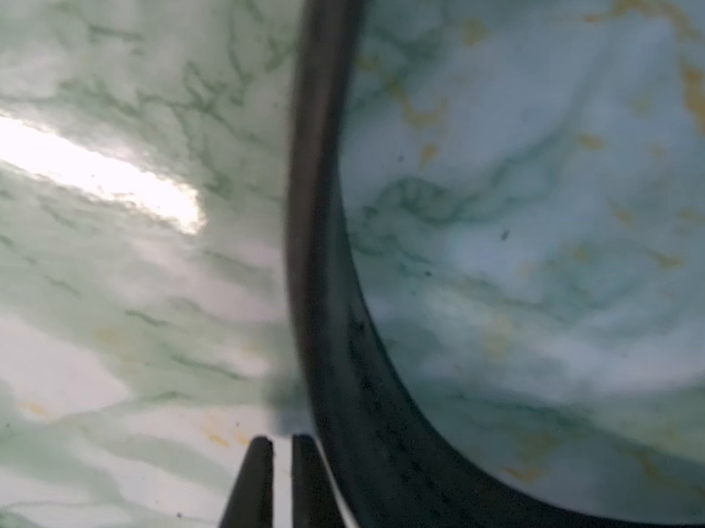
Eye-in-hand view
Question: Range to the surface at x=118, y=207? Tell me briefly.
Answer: I'd say 6.9cm.

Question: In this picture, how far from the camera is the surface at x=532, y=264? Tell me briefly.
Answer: The surface at x=532, y=264 sits about 8.2cm away.

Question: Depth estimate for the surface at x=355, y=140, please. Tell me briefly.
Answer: It's about 6.6cm away.

